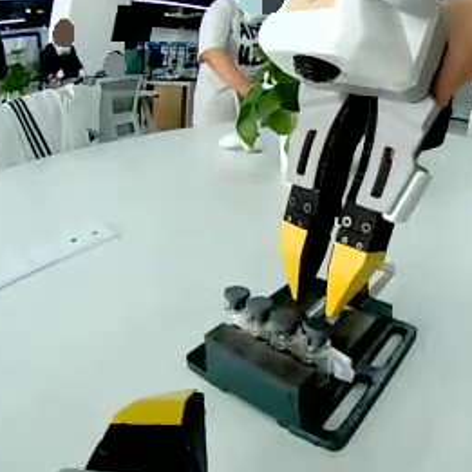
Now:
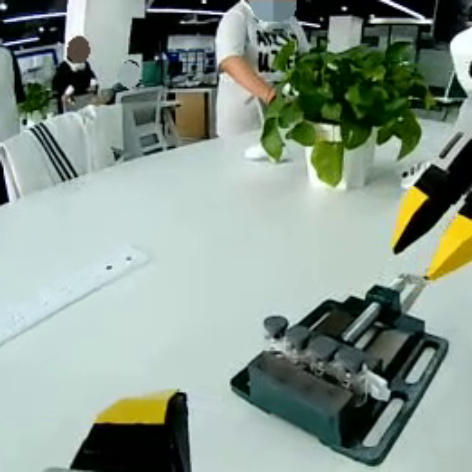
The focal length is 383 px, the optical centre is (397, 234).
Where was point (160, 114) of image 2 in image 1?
[137, 104]
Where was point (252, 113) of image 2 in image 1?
[228, 105]
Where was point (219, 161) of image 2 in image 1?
[193, 148]
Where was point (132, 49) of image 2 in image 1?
[116, 37]
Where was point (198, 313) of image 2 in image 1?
[159, 289]
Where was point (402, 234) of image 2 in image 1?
moved
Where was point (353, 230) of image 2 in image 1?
hidden
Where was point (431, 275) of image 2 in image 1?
moved
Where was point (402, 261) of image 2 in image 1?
hidden
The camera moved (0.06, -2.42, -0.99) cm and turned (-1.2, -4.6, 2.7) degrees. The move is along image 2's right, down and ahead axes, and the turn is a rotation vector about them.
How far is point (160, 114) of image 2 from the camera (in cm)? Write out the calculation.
In image 1: (137, 104)
Lens distortion: too large to triangulate
Depth ≈ 253.0 cm
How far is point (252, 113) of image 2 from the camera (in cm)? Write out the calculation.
In image 1: (228, 105)
Lens distortion: too large to triangulate
Depth ≈ 143.2 cm
